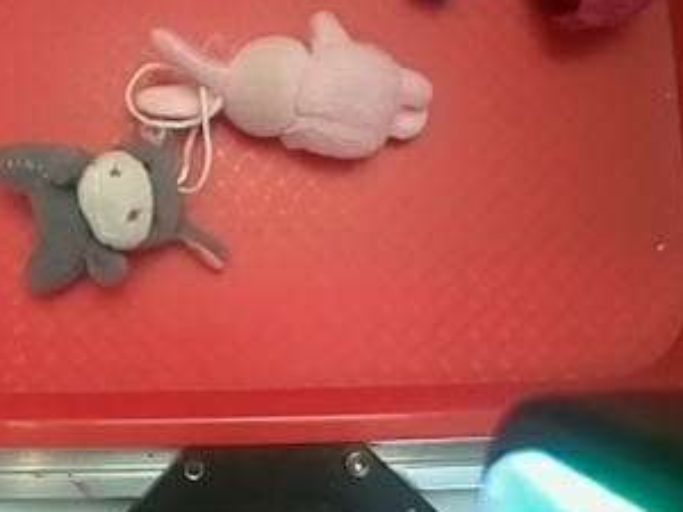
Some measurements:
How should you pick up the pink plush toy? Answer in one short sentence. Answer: Grip it gently around its soft body and watch that the nearby cord doesn't snag.
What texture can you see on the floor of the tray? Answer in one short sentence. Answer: It has a raised crisscross pattern of small diamonds.
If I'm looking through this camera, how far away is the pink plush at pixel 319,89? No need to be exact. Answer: 263 mm
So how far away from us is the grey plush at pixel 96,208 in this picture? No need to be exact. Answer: 258 mm
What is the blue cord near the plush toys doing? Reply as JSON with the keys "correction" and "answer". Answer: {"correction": "The cord is white, not blue.", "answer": "It lies in loose loops between the two plush toys."}
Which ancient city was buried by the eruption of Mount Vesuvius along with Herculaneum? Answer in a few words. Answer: Pompeii
